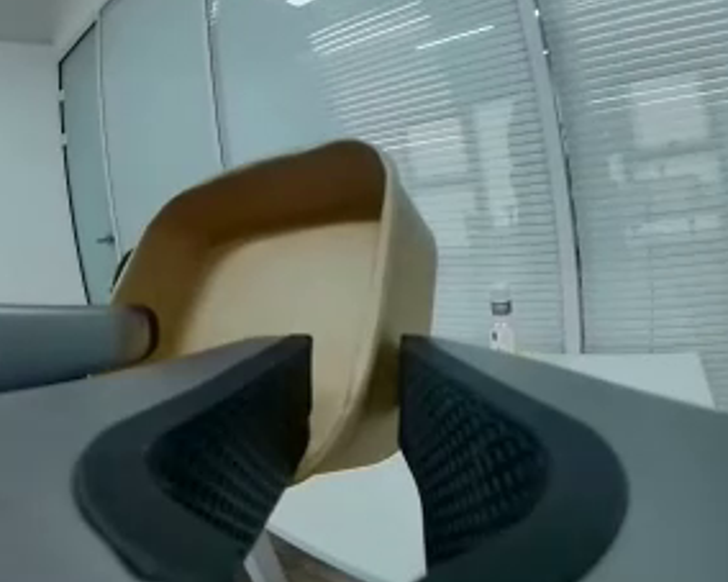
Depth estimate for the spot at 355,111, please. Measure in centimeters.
About 93.2 centimeters.
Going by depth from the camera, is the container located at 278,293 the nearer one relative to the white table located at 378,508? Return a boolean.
True
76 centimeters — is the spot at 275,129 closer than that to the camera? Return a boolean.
False
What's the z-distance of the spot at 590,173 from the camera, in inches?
About 27.4 inches.
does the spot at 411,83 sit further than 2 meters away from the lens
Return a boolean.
False
